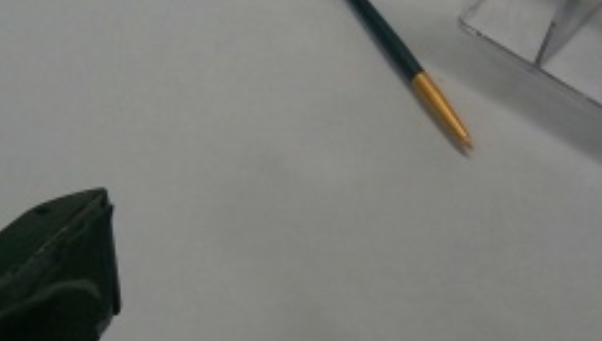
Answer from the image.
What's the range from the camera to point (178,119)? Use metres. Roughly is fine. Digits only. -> 0.24
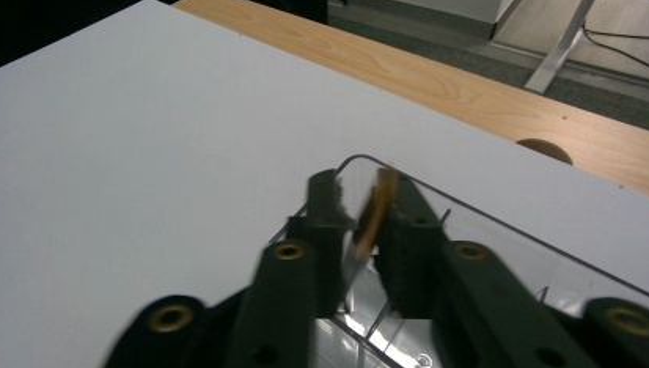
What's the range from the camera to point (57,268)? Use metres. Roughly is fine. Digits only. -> 0.23
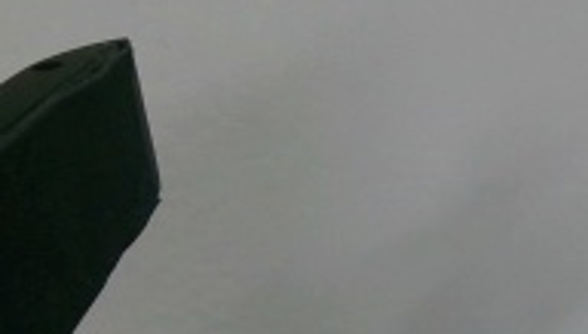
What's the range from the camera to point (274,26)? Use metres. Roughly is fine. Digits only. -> 0.22
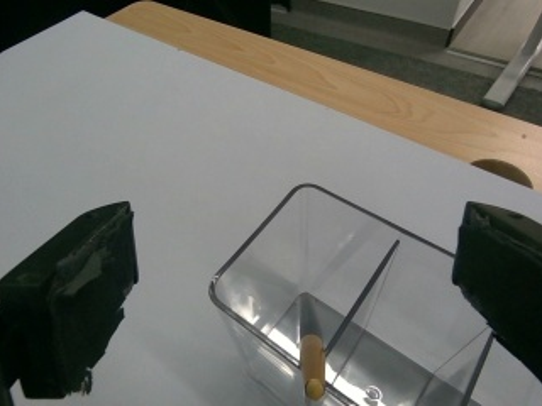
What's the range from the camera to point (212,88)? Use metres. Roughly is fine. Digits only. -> 0.36
